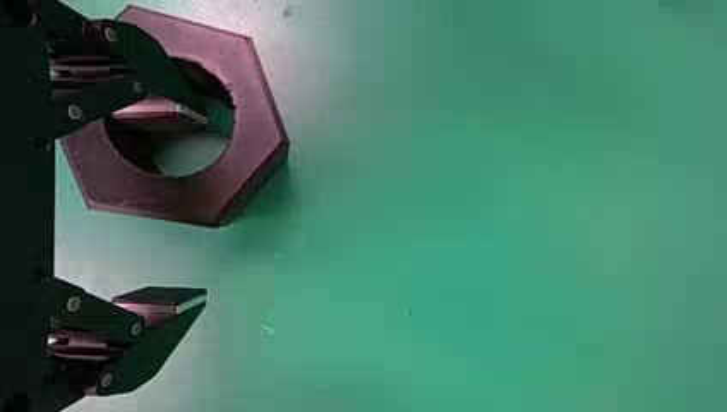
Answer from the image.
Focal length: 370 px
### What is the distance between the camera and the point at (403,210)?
Depth: 24.4 centimeters.

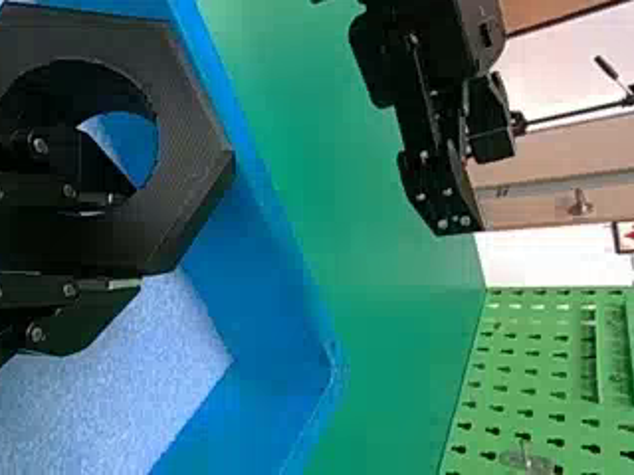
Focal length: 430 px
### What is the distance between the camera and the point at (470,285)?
Depth: 97.9 centimeters.

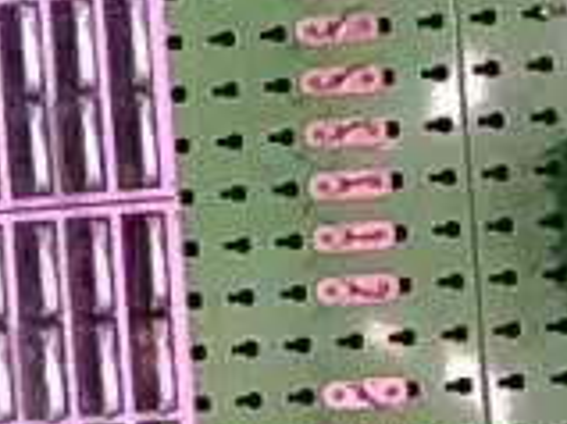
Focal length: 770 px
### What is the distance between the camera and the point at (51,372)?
Depth: 56.5 centimeters.

